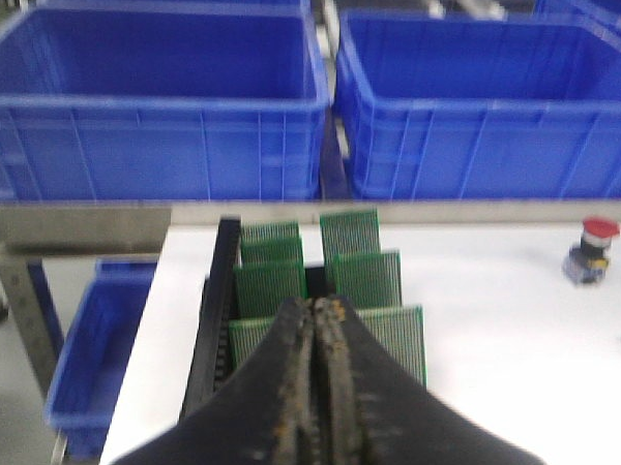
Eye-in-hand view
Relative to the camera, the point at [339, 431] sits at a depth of 8cm.
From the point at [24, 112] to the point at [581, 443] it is 62cm.
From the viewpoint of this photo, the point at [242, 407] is 7cm away.
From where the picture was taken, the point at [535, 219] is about 69cm away.
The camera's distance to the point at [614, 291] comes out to 58cm.
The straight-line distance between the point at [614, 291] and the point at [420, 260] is 21cm.
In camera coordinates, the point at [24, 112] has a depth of 55cm.
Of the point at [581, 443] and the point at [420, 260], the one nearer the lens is the point at [581, 443].
